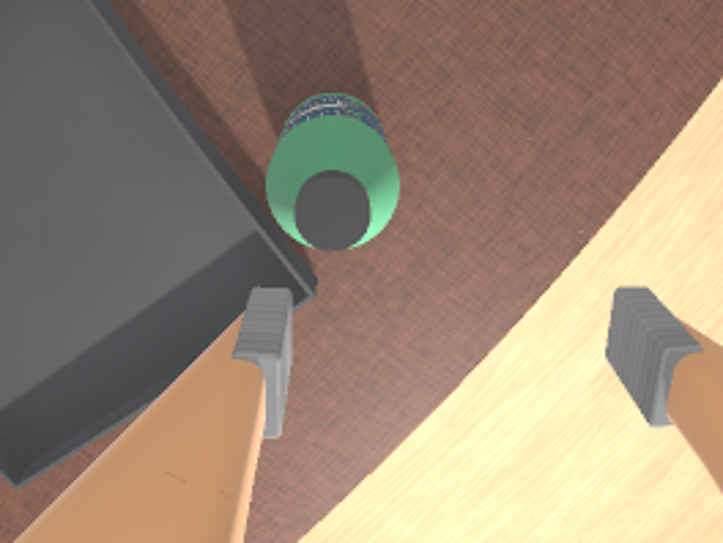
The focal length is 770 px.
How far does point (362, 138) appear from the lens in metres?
0.33

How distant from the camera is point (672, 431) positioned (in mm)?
1297

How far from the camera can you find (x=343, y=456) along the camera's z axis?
51.5 centimetres

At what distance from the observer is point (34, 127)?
0.43m

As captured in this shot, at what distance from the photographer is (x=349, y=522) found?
132.7cm

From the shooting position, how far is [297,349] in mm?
487

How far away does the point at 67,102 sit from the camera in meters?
0.43
